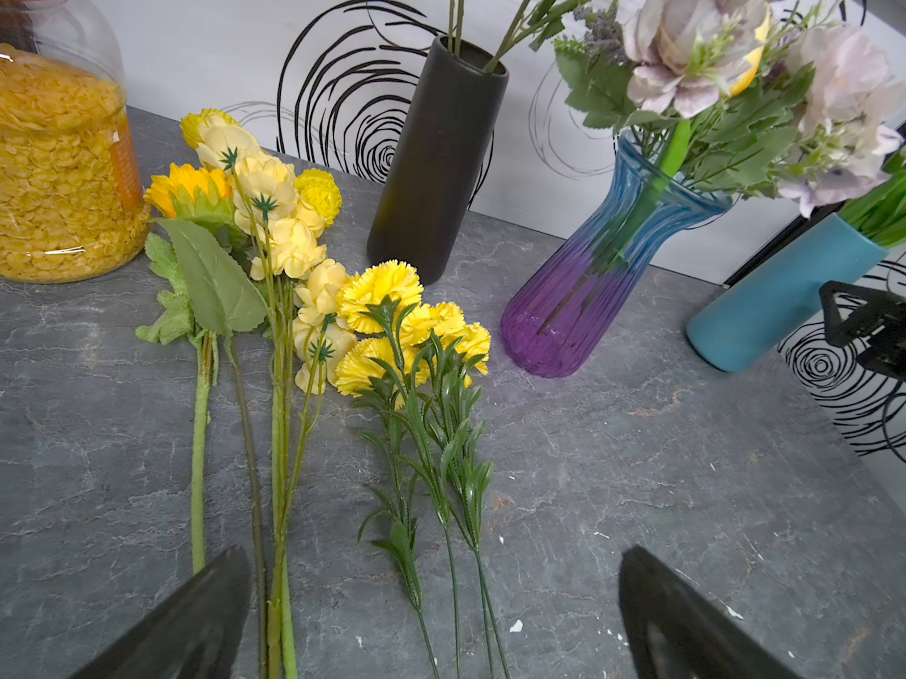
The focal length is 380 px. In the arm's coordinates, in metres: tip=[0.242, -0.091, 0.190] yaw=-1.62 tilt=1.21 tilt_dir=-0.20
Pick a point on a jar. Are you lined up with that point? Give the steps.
Jar: pixel (13, 165)
Spot straight below the gripper: (322, 639)
Gap right in the picture ~ -0.242 m
Gap up in the picture ~ 0.210 m
Picture right, in the arm's axes = (cos(yaw), sin(yaw)) = (cos(-1.62), sin(-1.62)) = (-0.049, -0.999)
Picture up, in the arm's axes = (-sin(yaw), cos(yaw)) = (0.999, -0.049)
Move = gap right * picture right + gap up * picture up = -0.242 * (-0.049, -0.999) + 0.210 * (0.999, -0.049) = (0.222, 0.231) m
Target = tip + move = (0.242, -0.091) + (0.222, 0.231) = (0.464, 0.140) m
Distance to move = sqrt(0.222**2 + 0.231**2) = 0.320 m
Lined up (within 0.02 m)? 0.320 >= 0.02, so no
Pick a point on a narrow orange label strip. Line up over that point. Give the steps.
Narrow orange label strip: pixel (122, 170)
Spot straight below the gripper: (322, 639)
Gap right in the picture ~ -0.209 m
Gap up in the picture ~ 0.259 m
Picture right, in the arm's axes = (cos(yaw), sin(yaw)) = (cos(-1.62), sin(-1.62)) = (-0.049, -0.999)
Picture up, in the arm's axes = (-sin(yaw), cos(yaw)) = (0.999, -0.049)
Move = gap right * picture right + gap up * picture up = -0.209 * (-0.049, -0.999) + 0.259 * (0.999, -0.049) = (0.269, 0.196) m
Target = tip + move = (0.242, -0.091) + (0.269, 0.196) = (0.511, 0.105) m
Distance to move = sqrt(0.269**2 + 0.196**2) = 0.333 m
Already lined up (within 0.02 m)? 0.333 >= 0.02, so no
